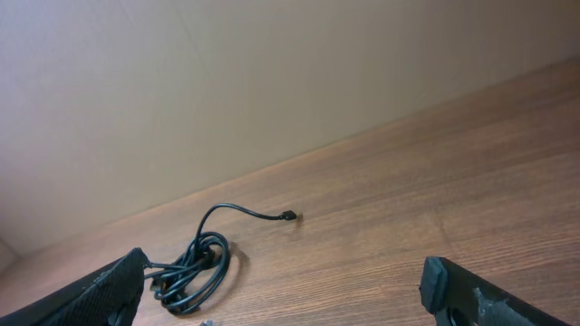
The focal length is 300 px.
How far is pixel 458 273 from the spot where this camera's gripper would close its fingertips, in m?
0.05

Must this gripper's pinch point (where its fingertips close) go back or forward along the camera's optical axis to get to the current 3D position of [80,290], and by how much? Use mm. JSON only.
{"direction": "back", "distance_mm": 27}

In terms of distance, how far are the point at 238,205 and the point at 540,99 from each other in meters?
0.53

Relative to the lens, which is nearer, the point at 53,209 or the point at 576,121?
the point at 576,121

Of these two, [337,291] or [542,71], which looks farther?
[542,71]

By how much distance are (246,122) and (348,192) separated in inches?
11.08

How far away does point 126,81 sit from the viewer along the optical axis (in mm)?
603

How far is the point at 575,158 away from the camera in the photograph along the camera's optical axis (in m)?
0.32

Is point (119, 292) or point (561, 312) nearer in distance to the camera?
point (119, 292)

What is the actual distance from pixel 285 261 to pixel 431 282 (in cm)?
30.2

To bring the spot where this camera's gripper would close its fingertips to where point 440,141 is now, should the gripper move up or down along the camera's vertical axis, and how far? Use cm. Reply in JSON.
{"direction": "up", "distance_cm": 6.7}

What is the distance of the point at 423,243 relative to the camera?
1.023 ft

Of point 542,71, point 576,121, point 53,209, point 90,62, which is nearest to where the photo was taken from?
point 576,121

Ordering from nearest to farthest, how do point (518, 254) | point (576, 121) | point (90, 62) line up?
point (518, 254), point (576, 121), point (90, 62)

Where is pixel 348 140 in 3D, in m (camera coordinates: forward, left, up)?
(0.605, -0.126, 0.044)

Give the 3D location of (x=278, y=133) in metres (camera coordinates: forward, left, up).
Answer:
(0.628, 0.018, 0.061)

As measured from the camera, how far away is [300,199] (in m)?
0.49

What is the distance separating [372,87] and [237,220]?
0.36m

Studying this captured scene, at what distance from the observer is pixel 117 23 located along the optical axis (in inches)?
21.66

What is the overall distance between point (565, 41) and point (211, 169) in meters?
0.72

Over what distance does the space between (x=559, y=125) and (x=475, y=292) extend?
443 mm

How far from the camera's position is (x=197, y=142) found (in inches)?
25.78

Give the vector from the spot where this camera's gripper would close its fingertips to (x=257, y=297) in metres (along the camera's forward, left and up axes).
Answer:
(0.248, 0.034, -0.124)

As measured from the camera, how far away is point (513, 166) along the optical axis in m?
0.35

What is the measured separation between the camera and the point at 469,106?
0.52 m

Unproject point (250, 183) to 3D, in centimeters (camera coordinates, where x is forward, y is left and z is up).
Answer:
(62.6, 7.8, -4.5)

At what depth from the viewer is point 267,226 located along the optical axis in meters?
0.46
